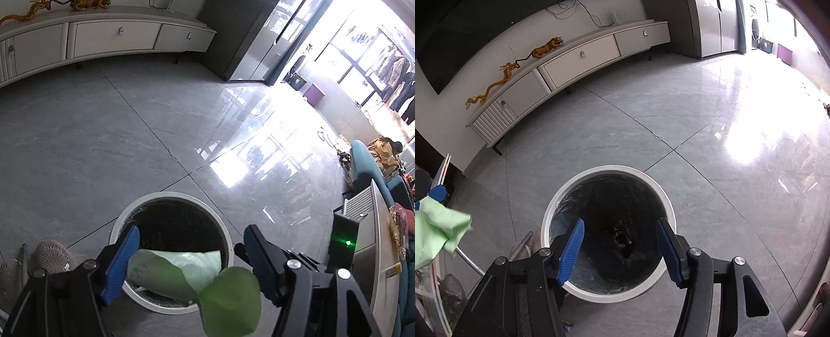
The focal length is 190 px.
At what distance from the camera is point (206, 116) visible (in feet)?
3.597

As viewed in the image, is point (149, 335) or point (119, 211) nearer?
point (149, 335)

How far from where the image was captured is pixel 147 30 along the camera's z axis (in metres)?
0.910

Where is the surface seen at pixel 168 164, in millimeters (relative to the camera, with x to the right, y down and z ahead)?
(-163, -18, 763)

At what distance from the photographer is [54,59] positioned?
1.976 ft

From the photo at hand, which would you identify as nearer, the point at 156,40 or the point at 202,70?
the point at 156,40

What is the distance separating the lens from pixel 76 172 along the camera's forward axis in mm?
551

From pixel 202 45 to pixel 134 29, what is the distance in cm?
68.9

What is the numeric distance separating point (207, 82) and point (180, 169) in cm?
94.9

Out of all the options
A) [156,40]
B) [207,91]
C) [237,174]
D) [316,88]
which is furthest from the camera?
[316,88]

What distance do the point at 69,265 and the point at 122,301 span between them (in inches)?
7.34

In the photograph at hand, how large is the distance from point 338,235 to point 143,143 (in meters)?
0.767

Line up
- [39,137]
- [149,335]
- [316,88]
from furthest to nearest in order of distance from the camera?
1. [316,88]
2. [39,137]
3. [149,335]

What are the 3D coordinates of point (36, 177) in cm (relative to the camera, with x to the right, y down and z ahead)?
(-60.1, 2.3, 45.9)

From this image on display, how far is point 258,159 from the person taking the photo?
3.564 feet

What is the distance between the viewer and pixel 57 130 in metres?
0.594

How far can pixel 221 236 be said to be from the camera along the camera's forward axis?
39.1cm

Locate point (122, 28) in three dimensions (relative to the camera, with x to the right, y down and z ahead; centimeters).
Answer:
(-46.4, -82.9, 77.6)

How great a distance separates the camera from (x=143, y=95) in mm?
962

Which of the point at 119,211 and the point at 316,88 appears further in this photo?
the point at 316,88

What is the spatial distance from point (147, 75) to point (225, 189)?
90.9 cm

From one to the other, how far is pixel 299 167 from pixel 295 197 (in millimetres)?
340

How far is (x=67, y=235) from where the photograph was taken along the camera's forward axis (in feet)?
1.400
